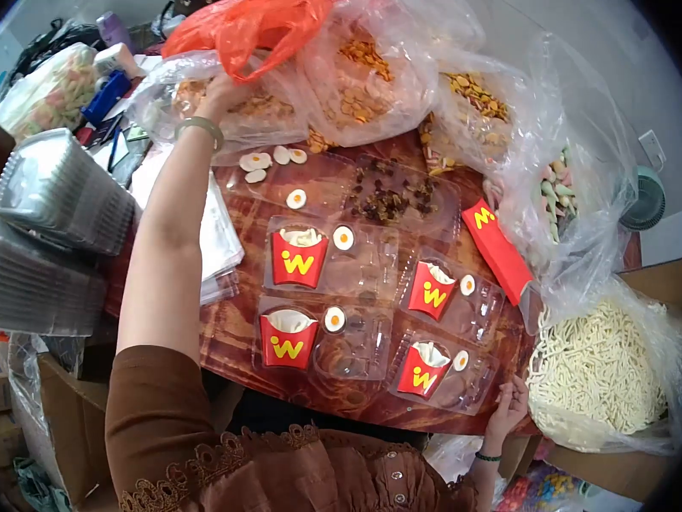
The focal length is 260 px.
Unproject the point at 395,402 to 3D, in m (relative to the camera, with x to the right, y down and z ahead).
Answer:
(0.093, 0.238, 0.374)

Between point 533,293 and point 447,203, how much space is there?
269mm

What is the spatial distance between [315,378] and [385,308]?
0.505 feet

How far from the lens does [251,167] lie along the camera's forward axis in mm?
401

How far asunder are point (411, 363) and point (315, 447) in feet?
0.725

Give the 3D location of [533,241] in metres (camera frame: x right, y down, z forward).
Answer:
(0.358, -0.029, 0.387)

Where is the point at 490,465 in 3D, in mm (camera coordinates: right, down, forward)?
(280, 371, 296)

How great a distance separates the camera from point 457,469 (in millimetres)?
573

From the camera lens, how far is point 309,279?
0.377 meters

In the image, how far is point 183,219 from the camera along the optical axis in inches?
8.91

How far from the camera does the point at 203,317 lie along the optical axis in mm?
361

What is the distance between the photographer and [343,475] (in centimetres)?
17.3

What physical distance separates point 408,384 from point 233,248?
0.344 m

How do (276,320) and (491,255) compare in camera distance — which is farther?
(491,255)

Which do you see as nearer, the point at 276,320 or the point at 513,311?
the point at 276,320

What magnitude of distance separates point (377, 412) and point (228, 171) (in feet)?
1.557

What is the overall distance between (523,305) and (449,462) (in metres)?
0.566

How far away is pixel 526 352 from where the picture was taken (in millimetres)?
421

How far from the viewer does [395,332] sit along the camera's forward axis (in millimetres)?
394

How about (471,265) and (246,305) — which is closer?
(246,305)

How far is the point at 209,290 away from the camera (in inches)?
14.40
